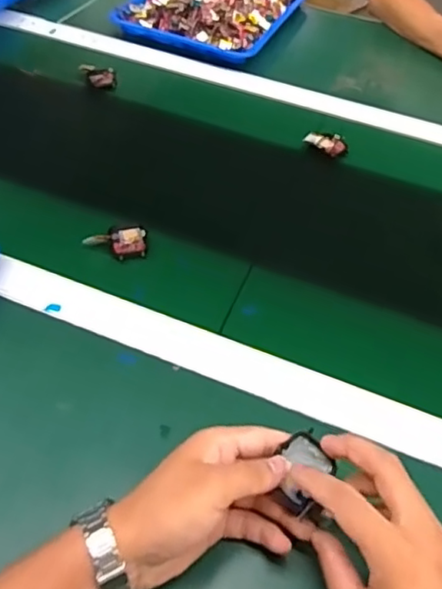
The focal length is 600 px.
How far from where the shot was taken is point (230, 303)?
0.58 m

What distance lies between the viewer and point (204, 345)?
1.814 ft

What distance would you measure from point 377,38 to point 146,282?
24.44 inches

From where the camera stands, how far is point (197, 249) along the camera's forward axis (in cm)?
62.6

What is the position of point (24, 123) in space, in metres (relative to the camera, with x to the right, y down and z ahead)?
(-0.264, -0.235, 0.783)

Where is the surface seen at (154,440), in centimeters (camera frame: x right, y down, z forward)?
(-5.0, 10.6, 49.3)

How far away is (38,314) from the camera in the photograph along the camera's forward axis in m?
0.55

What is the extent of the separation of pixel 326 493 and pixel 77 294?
298 mm

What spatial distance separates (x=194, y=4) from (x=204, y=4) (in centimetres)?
1.8

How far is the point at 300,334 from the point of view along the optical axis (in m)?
0.57

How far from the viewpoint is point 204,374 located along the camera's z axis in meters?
0.53

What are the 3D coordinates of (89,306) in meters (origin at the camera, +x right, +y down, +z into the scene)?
(-0.120, 0.005, 0.566)

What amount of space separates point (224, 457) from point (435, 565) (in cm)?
13.9

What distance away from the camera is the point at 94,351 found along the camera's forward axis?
0.54 m

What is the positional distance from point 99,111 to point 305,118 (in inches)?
10.96

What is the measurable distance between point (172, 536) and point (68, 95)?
0.60 meters

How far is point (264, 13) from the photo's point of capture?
34.05 inches

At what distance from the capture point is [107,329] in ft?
1.80
